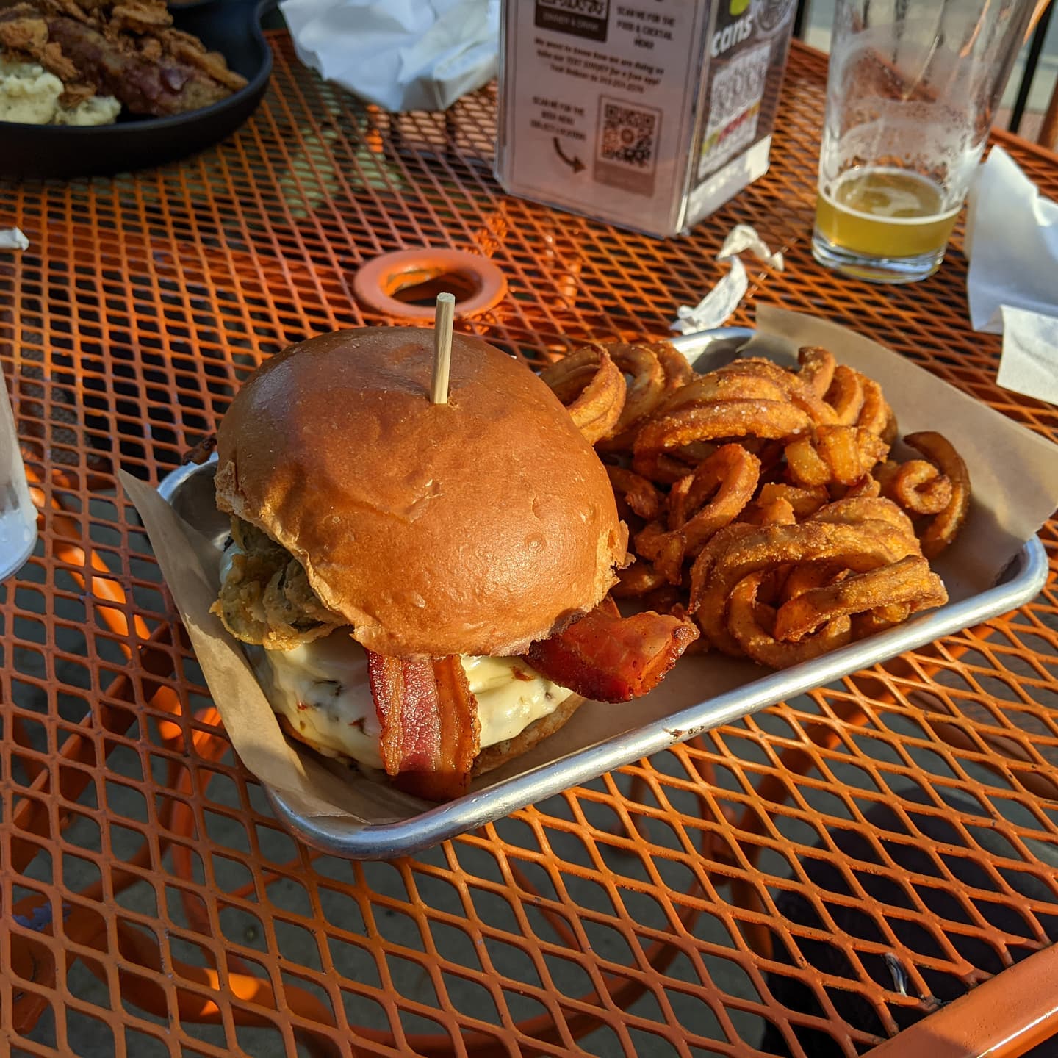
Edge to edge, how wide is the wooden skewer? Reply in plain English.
Looks like 0.2 inches.
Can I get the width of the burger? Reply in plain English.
I'd estimate 4.5 inches.
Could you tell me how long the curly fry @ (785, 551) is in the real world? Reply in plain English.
Somewhere around 2.6 inches.
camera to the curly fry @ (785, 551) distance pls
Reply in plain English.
About 18.7 inches from the camera.
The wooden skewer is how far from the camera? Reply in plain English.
Looks like 16.5 inches.
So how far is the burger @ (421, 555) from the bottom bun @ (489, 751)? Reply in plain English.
Best guess: 2.8 inches.
